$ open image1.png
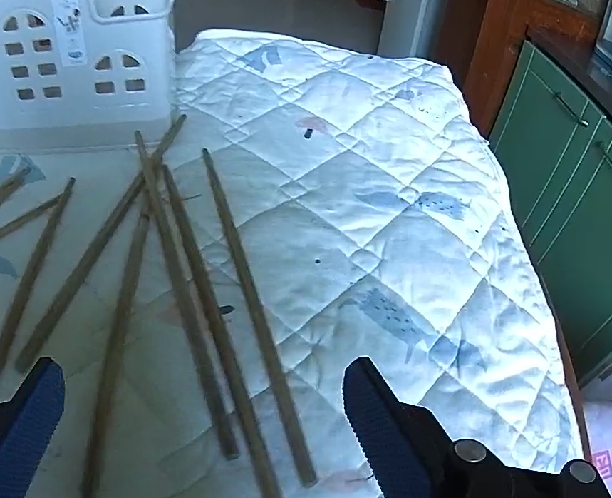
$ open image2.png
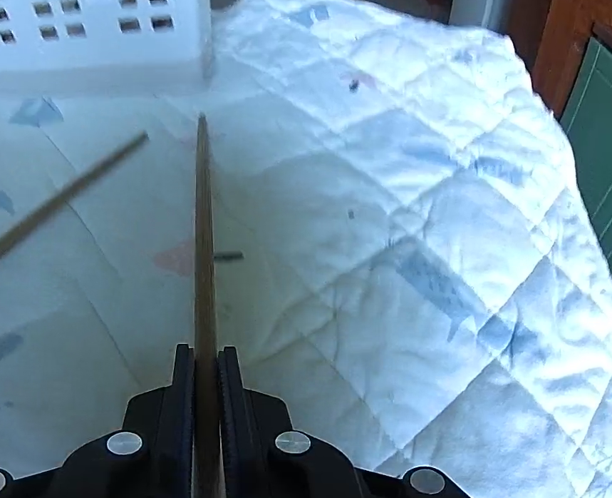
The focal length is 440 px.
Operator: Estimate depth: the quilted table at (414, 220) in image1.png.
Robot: Roughly 0.303 m
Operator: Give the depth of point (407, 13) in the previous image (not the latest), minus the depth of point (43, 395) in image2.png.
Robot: 1.681 m
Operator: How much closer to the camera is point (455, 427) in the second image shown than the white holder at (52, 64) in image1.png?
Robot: 0.091 m
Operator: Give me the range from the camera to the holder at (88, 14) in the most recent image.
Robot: Roughly 0.236 m
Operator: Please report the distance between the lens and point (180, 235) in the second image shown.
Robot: Roughly 0.200 m
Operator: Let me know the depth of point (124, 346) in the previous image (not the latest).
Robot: Roughly 0.204 m
